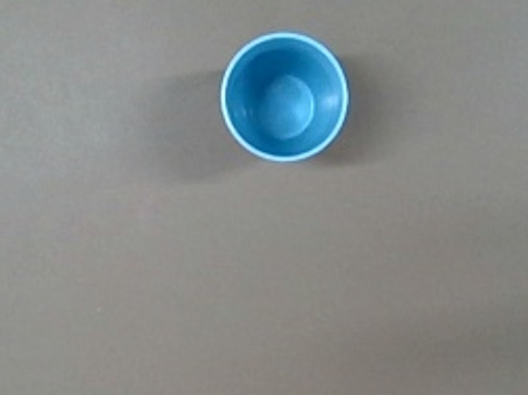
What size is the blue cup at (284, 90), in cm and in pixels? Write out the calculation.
Physical size ≈ 8.7 cm
Edges: (284, 32), (284, 159)
Apparent size = 159 - 32 = 127 px
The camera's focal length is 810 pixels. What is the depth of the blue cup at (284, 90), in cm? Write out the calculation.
Distance = focal length * physical size / apparent size = 810 * 8.7 / 127 = 55.5 cm
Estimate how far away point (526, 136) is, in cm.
60.2
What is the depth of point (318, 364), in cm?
63.0
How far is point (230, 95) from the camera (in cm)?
55.3
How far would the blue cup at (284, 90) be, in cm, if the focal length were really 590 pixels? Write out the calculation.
Distance = focal length * physical size / apparent size = 590 * 8.7 / 127 = 40.4 cm
